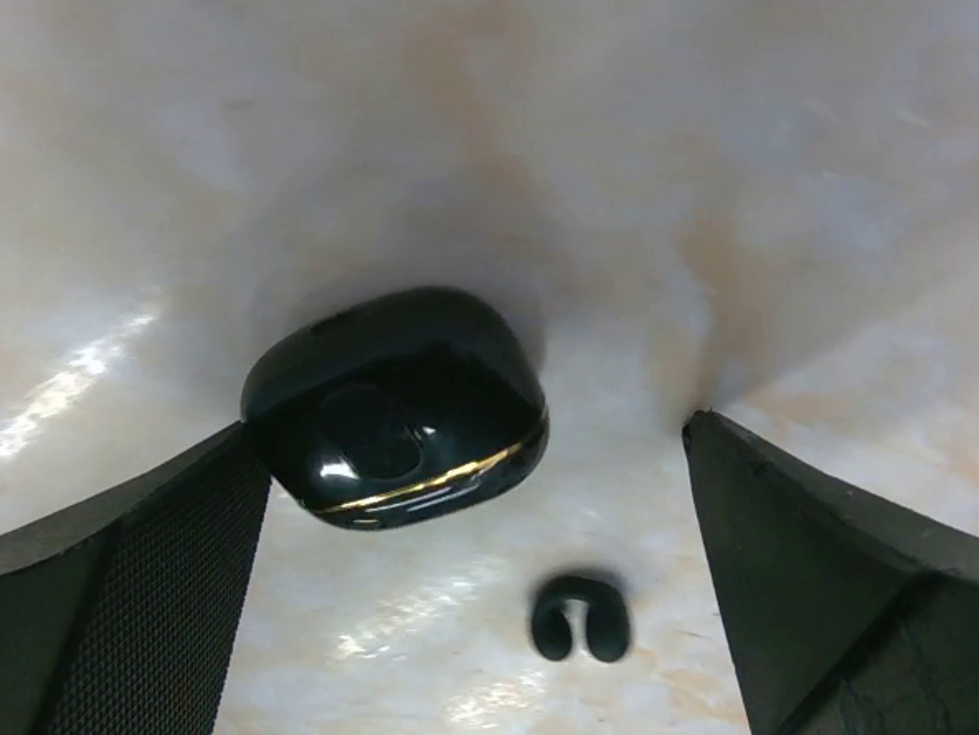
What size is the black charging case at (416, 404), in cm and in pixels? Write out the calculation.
Real span ≈ 5.1 cm
Edge pixels: (263, 461), (528, 363)
Apparent span = √((528 − 263)² + (461 − 363)²) = 283 px
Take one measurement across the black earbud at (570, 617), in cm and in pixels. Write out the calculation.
Real span ≈ 2.4 cm
Edge pixels: (530, 616), (628, 619)
Apparent span = √((628 − 530)² + (619 − 616)²) = 98 px
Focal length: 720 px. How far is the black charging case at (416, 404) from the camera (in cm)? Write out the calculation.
Depth = focal length × real span ÷ apparent span = 720 × 5.1 ÷ 283 = 13.0 cm
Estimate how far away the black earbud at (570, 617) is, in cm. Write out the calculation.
Depth = focal length × real span ÷ apparent span = 720 × 2.4 ÷ 98 = 17.6 cm
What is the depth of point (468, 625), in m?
0.191
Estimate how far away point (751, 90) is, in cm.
11.0
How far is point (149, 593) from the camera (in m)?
0.093
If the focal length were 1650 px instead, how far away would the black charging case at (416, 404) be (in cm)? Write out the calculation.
Depth = focal length × real span ÷ apparent span = 1650 × 5.1 ÷ 283 = 29.7 cm
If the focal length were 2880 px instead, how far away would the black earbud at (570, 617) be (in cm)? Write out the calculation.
Depth = focal length × real span ÷ apparent span = 2880 × 2.4 ÷ 98 = 70.5 cm
